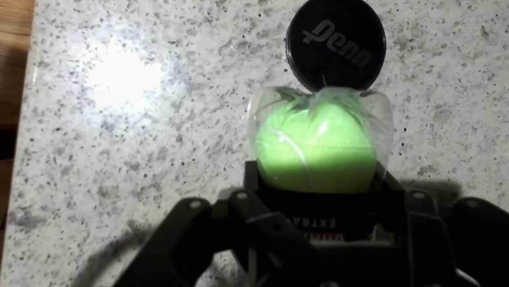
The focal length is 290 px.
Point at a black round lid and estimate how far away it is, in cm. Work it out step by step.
Pixel: (336, 46)
Endpoints: (286, 45), (385, 45)
Apparent size = 385 - 286 = 99 px
True size ~ 7.8 cm
Depth = focal length * true size / apparent size = 290 * 7.8 / 99 = 22.8 cm
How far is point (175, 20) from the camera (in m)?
0.211
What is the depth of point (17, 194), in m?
0.196
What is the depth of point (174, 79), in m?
0.210
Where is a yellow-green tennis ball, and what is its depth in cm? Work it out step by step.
Pixel: (315, 150)
Endpoints: (255, 146), (374, 148)
Apparent size = sqrt((374 - 255)**2 + (148 - 146)**2) = 119 px
True size ~ 6.1 cm
Depth = focal length * true size / apparent size = 290 * 6.1 / 119 = 14.9 cm
